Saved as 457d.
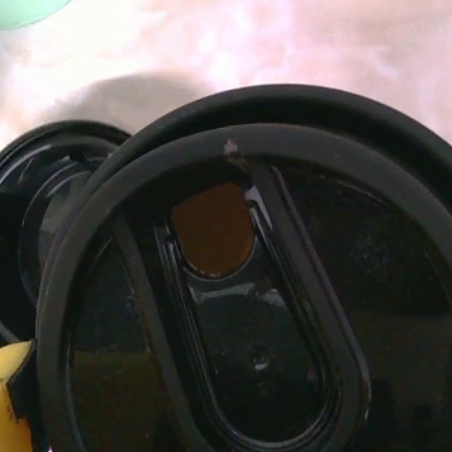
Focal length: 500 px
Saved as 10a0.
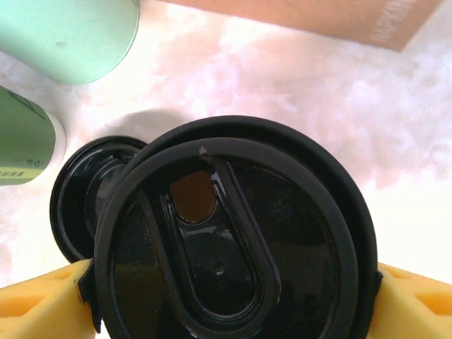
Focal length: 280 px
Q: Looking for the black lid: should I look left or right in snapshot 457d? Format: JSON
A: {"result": "left"}
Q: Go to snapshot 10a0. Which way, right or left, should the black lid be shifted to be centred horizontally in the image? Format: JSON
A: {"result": "right"}
